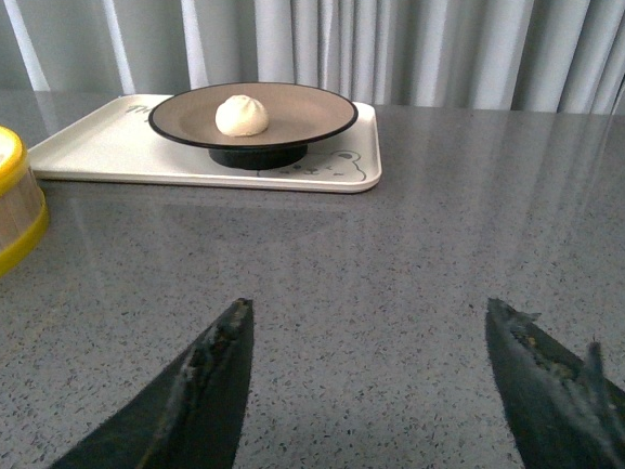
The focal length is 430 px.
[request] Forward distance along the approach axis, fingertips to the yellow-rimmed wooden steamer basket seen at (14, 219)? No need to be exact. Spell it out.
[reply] one hundred ninety-five millimetres
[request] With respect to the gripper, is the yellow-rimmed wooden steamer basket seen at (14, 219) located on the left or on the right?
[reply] left
